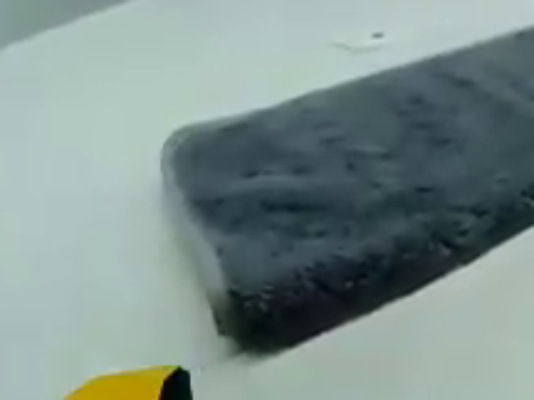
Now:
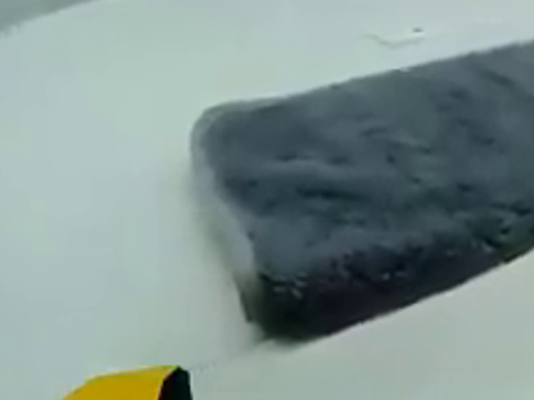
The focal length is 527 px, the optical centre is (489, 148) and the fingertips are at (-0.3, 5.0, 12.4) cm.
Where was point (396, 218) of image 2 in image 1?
[358, 226]
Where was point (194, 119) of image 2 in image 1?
[163, 139]
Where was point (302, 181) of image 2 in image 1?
[266, 195]
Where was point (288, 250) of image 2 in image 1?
[254, 265]
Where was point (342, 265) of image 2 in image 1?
[306, 277]
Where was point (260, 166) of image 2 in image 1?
[226, 185]
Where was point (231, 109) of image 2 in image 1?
[198, 129]
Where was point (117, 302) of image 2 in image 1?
[97, 323]
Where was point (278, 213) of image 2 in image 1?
[244, 229]
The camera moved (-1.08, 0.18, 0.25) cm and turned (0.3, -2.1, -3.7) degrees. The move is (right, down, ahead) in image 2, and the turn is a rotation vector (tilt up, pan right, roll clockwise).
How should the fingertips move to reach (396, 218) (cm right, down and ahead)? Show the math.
Match in image 1: (358, 226)
Lens distortion: too large to triangulate
Estimated depth ≈ 20.4 cm
Right of the camera = (x − centre x) × depth ÷ focal length = (396 − 489) × 20.4 ÷ 527 = -3.6 cm
Down from the camera = (y − centre y) × depth ÷ focal length = (218 − 148) × 20.4 ÷ 527 = 2.7 cm
From the fingertips = (right, down, depth) − fingertips = (-3.6, 2.7, 20.4) − (-0.3, 5.0, 12.4) = (-3.3, -2.3, 8.0) cm
Would the fingertips close on that exact spot? no
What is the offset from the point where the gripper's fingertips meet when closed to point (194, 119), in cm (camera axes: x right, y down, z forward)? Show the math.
Match in image 1: (163, 139)
Lens distortion: too large to triangulate
Estimated depth ≈ 29.5 cm
Right of the camera ≈ -18.7 cm
Down from the camera ≈ -1.8 cm
From the fingertips = (right, down, depth) − fingertips = (-18.7, -1.8, 29.5) − (-0.3, 5.0, 12.4) = (-18.4, -6.8, 17.1) cm
Would the fingertips close on that exact spot? no
